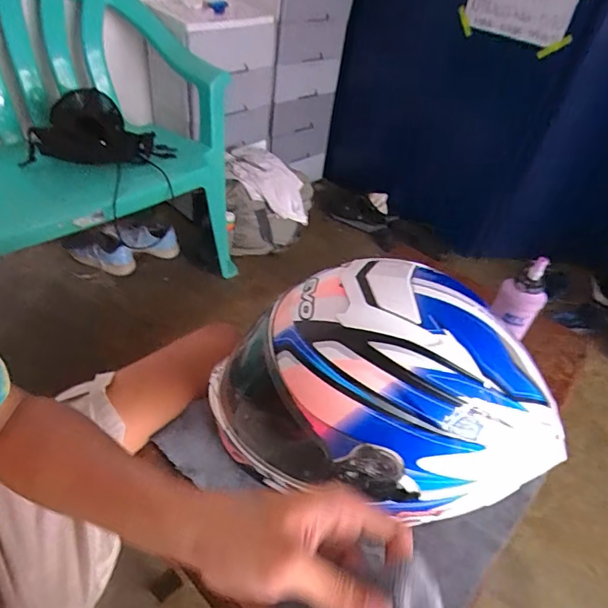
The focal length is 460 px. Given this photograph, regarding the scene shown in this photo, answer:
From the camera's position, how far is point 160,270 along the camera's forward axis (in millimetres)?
1547

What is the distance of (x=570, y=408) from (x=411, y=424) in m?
1.166

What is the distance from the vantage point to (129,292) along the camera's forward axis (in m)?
1.423

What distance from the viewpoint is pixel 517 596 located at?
0.951 metres

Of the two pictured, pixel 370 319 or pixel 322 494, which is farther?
pixel 370 319

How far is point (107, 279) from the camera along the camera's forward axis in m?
1.449

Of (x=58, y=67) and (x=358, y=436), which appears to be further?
(x=58, y=67)

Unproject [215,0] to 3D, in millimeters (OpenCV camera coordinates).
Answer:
(-246, -844, 1268)

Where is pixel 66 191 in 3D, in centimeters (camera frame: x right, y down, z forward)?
(-55.1, -26.1, 105.8)

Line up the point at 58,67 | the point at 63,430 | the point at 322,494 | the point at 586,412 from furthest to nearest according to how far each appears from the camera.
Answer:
1. the point at 586,412
2. the point at 58,67
3. the point at 63,430
4. the point at 322,494

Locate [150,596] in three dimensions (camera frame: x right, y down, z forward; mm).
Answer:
(-284, 542, 845)

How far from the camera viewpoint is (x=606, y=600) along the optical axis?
957 millimetres

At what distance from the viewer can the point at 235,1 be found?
143.8cm

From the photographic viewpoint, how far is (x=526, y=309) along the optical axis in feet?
2.131

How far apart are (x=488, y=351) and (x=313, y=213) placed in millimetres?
1371

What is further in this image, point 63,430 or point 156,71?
point 156,71

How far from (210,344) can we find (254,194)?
3.111ft

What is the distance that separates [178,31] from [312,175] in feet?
2.687

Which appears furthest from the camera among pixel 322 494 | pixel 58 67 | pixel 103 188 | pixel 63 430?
pixel 58 67

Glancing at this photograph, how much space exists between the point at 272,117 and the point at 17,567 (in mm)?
1618

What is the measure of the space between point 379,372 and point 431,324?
64 millimetres

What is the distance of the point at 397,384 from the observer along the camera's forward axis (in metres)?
0.379

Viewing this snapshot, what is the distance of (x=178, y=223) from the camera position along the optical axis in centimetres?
164.2
